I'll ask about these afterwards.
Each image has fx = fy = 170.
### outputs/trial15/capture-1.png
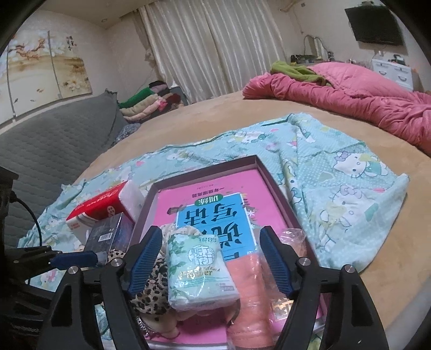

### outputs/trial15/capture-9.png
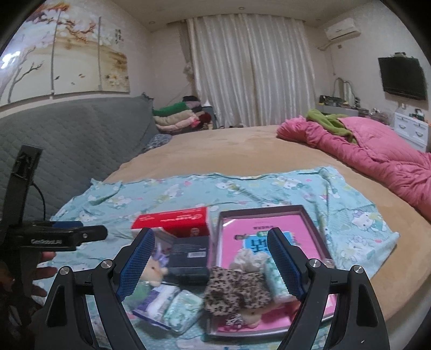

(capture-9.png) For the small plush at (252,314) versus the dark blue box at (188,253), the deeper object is the dark blue box.
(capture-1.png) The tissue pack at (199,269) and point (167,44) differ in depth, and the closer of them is the tissue pack at (199,269).
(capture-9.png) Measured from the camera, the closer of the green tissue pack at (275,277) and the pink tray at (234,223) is the green tissue pack.
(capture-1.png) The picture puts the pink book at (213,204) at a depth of 27.9 centimetres.
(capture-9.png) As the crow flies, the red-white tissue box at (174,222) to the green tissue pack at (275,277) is 22.0 centimetres.
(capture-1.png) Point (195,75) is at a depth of 229.5 centimetres.
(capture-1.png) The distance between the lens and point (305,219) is 17.7 centimetres.
